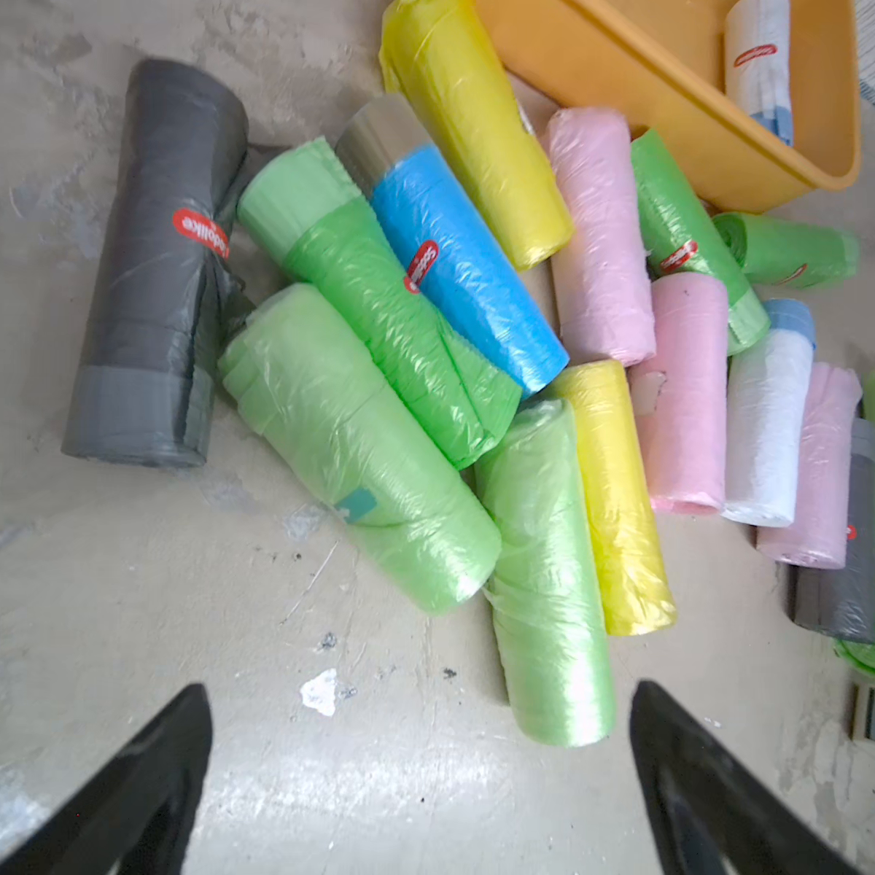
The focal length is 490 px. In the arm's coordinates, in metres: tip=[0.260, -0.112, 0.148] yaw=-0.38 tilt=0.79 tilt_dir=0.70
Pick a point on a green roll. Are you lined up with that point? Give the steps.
Green roll: at (303, 380)
Going straight down, the gripper lands at: (292, 610)
Error right in the image ≈ -0.010 m, after correcting for the viewing angle (in raw pixels, the point is right of the landing spot)
Error up in the image ≈ 0.081 m
Image right, in the arm's axes = (cos(yaw), sin(yaw)) = (cos(-0.38), sin(-0.38)) = (0.929, -0.371)
Image up, in the arm's axes = (-sin(yaw), cos(yaw)) = (0.371, 0.929)
Move = error right · image right + error up · image up = -0.010 · (0.929, -0.371) + 0.081 · (0.371, 0.929) = (0.021, 0.079) m
New position = tip + move = (0.260, -0.112) + (0.021, 0.079) = (0.281, -0.033) m
Length of the move = √(0.021² + 0.079²) = 0.082 m
Lined up (within 0.02 m)? 0.082 ≥ 0.02, so no
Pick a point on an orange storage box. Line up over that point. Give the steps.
Orange storage box: at (634, 56)
Going straight down, the gripper lands at: (292, 610)
Error right in the image ≈ 0.153 m
Error up in the image ≈ 0.266 m
Image right, in the arm's axes = (cos(yaw), sin(yaw)) = (cos(-0.38), sin(-0.38)) = (0.929, -0.371)
Image up, in the arm's axes = (-sin(yaw), cos(yaw)) = (0.371, 0.929)
Move = error right · image right + error up · image up = 0.153 · (0.929, -0.371) + 0.266 · (0.371, 0.929) = (0.241, 0.190) m
New position = tip + move = (0.260, -0.112) + (0.241, 0.190) = (0.501, 0.078) m
Length of the move = √(0.241² + 0.190²) = 0.307 m
Lined up before moving (within 0.02 m)? 0.307 ≥ 0.02, so no
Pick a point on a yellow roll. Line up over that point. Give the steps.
Yellow roll: at (639, 609)
Going straight down, the gripper lands at: (292, 610)
Error right in the image ≈ 0.157 m
Error up in the image ≈ -0.005 m
Image right, in the arm's axes = (cos(yaw), sin(yaw)) = (cos(-0.38), sin(-0.38)) = (0.929, -0.371)
Image up, in the arm's axes = (-sin(yaw), cos(yaw)) = (0.371, 0.929)
Move = error right · image right + error up · image up = 0.157 · (0.929, -0.371) + (-0.005) · (0.371, 0.929) = (0.144, -0.063) m
New position = tip + move = (0.260, -0.112) + (0.144, -0.063) = (0.404, -0.175) m
Length of the move = √(0.144² + (-0.063)²) = 0.157 m
Lined up before moving (within 0.02 m)? 0.157 ≥ 0.02, so no
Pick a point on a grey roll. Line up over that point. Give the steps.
Grey roll: at (833, 596)
Going straight down, the gripper lands at: (292, 610)
Error right in the image ≈ 0.347 m
Error up in the image ≈ -0.010 m, after correcting for the viewing angle (in raw pixels, the point is above the landing spot)
Image right, in the arm's axes = (cos(yaw), sin(yaw)) = (cos(-0.38), sin(-0.38)) = (0.929, -0.371)
Image up, in the arm's axes = (-sin(yaw), cos(yaw)) = (0.371, 0.929)
Move = error right · image right + error up · image up = 0.347 · (0.929, -0.371) + (-0.010) · (0.371, 0.929) = (0.319, -0.138) m
New position = tip + move = (0.260, -0.112) + (0.319, -0.138) = (0.579, -0.250) m
Length of the move = √(0.319² + (-0.138)²) = 0.348 m
Lined up before moving (within 0.02 m)? 0.348 ≥ 0.02, so no
